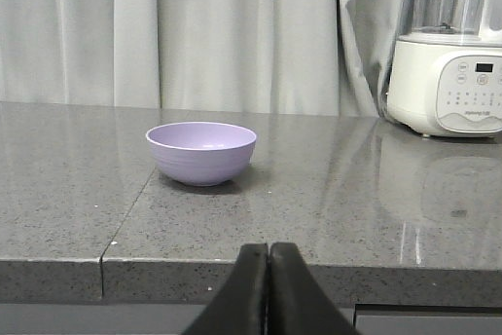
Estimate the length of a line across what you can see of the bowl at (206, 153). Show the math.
Real size ~ 11.3 cm
Endpoints: (152, 153), (251, 153)
Apparent size = 251 - 152 = 99 px
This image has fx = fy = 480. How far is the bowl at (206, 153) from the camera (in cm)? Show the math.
Depth = focal length * real size / apparent size = 480 * 11.3 / 99 = 54.8 cm
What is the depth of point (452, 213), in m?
0.543
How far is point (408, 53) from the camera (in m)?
0.887
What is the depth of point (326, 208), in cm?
53.9
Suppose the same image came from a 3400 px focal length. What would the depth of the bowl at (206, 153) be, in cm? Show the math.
Depth = focal length * real size / apparent size = 3400 * 11.3 / 99 = 388.1 cm
